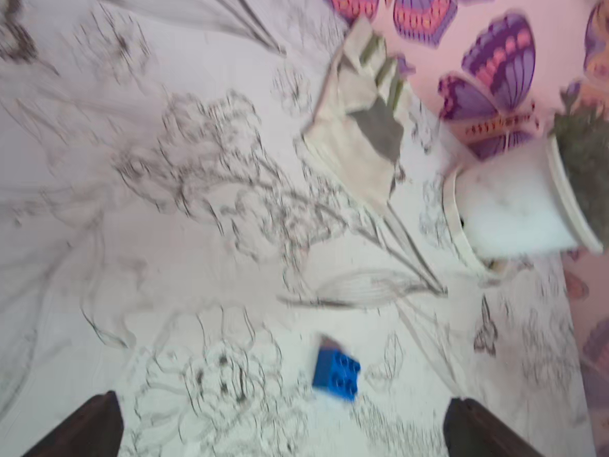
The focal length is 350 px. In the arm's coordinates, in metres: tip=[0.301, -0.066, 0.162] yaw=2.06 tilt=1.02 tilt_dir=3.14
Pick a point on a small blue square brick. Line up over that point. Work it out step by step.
Small blue square brick: pixel (338, 369)
Where the gripper would land: (131, 393)
Error right in the picture ≈ 0.157 m
Error up in the picture ≈ 0.012 m
Picture right, in the arm's axes = (cos(yaw), sin(yaw)) = (cos(2.06), sin(2.06)) = (-0.470, 0.883)
Picture up, in the arm's axes = (-sin(yaw), cos(yaw)) = (-0.883, -0.470)
Move = error right × picture right + error up × picture up = 0.157 × (-0.470, 0.883) + 0.012 × (-0.883, -0.470) = (-0.084, 0.133) m
New position = tip + move = (0.301, -0.066) + (-0.084, 0.133) = (0.217, 0.067) m
Distance to move = √((-0.084)² + 0.133²) = 0.157 m
Already lined up (within 0.02 m)? 0.157 ≥ 0.02, so no
